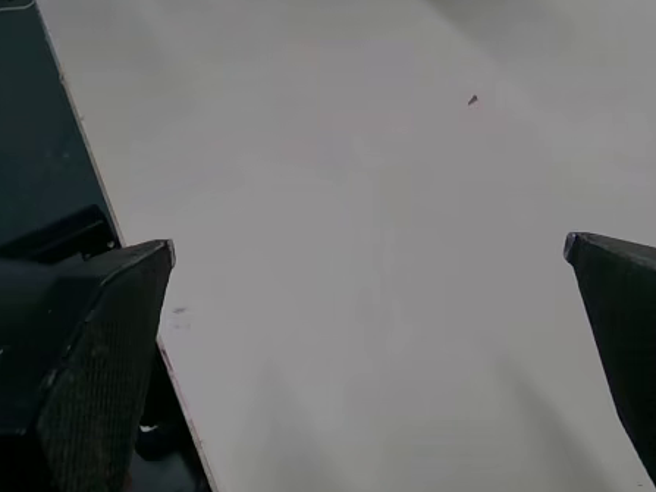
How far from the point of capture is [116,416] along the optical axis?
2.95 inches

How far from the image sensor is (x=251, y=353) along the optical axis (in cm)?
20.8

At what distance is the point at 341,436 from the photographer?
0.192 metres

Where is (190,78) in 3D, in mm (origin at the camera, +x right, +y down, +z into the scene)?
(-67, -81, 273)

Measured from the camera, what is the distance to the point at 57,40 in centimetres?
29.0

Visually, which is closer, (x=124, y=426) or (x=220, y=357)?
(x=124, y=426)

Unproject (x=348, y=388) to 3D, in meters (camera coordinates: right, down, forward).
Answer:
(0.007, 0.048, 0.200)

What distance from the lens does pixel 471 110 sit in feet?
0.847

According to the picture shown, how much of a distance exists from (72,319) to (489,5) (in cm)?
28.5

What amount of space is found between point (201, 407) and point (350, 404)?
0.050 meters

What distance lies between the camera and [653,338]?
7.9 cm

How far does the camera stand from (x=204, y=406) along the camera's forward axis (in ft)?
0.655

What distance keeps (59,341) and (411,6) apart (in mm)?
276

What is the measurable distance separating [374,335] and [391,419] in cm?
2.9

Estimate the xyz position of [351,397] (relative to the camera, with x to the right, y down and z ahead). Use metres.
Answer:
(0.008, 0.051, 0.199)

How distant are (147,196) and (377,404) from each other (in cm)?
12.7

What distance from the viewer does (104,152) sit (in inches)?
9.98

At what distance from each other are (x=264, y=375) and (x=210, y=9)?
0.646 ft

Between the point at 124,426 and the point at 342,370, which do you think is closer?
the point at 124,426

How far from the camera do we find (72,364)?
0.208 feet
